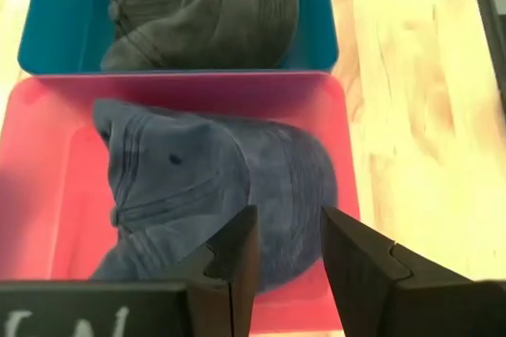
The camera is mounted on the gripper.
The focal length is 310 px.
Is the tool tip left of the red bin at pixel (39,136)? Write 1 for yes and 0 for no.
0
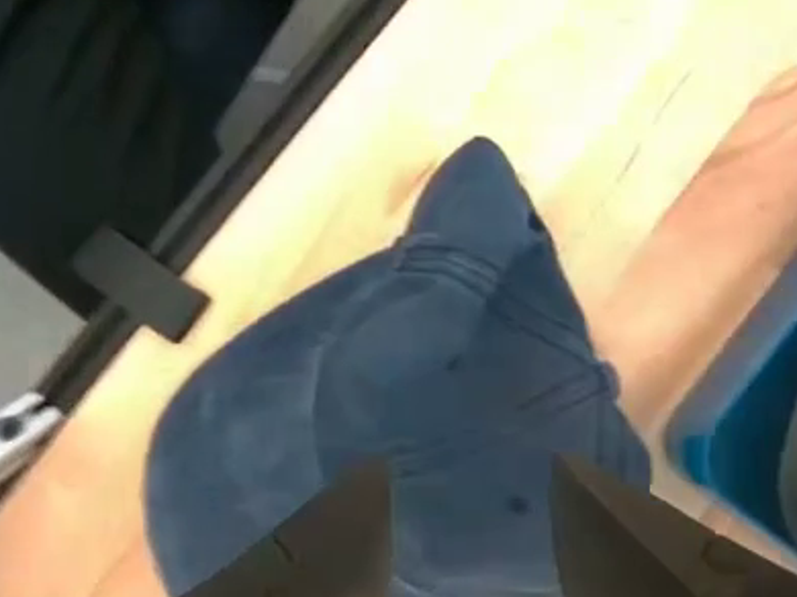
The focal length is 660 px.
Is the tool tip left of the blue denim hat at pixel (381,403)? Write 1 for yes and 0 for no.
0
